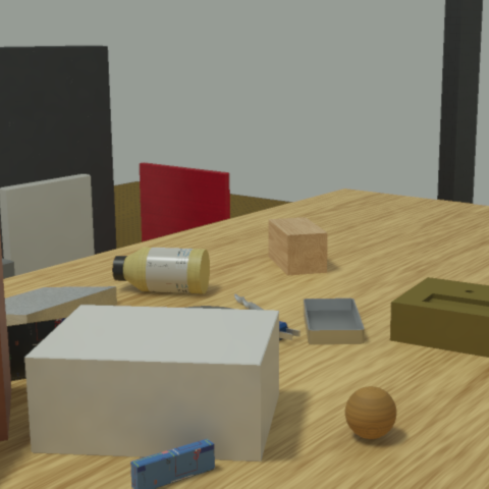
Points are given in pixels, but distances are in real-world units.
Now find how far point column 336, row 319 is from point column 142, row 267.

241 mm.

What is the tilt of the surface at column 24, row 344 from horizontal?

90°.

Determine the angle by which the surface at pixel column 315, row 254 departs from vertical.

0°.

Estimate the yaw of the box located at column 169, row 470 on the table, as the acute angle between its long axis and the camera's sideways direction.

33°.

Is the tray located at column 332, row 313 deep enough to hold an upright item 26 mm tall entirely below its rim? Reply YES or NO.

NO.

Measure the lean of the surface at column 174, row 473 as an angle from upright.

0°.

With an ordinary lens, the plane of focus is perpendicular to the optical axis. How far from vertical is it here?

13°.

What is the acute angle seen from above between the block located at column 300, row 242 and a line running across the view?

77°.

